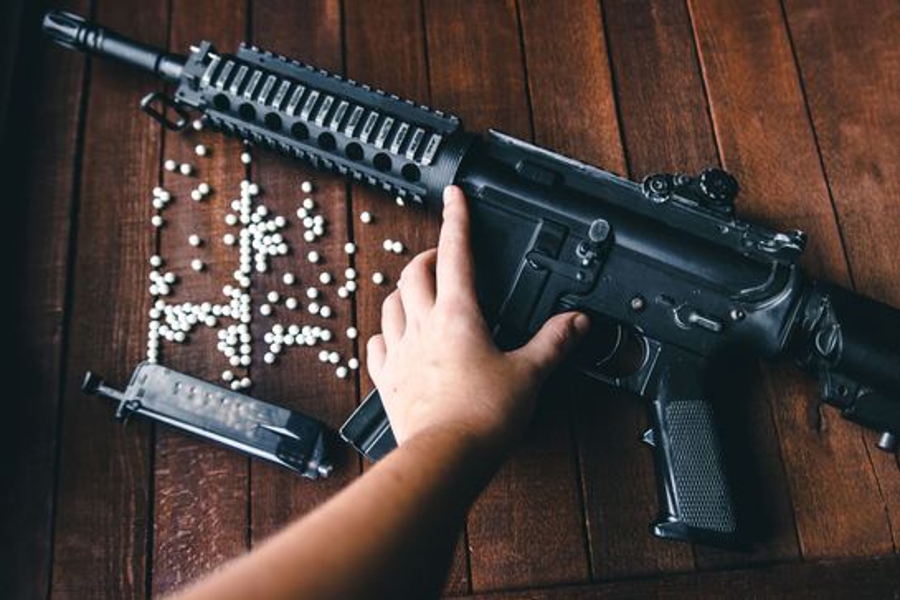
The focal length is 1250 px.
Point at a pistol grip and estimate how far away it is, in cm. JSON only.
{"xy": [691, 475], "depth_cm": 80.2}
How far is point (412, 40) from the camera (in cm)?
97.3
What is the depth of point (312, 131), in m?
0.873
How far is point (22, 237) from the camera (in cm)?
93.0
